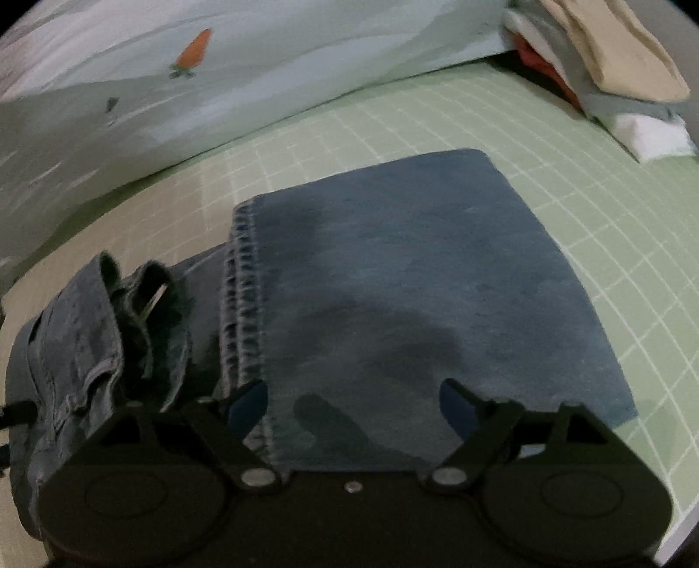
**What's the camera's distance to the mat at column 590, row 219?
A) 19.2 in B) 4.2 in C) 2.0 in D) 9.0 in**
D

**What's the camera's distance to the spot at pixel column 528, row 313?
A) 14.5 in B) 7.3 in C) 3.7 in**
B

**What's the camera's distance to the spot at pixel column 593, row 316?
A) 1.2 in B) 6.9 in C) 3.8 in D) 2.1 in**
B

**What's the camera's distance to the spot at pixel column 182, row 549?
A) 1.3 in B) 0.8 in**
A

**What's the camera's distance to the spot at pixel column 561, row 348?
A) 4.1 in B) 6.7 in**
B

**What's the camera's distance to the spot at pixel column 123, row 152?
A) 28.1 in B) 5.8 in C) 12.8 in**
C

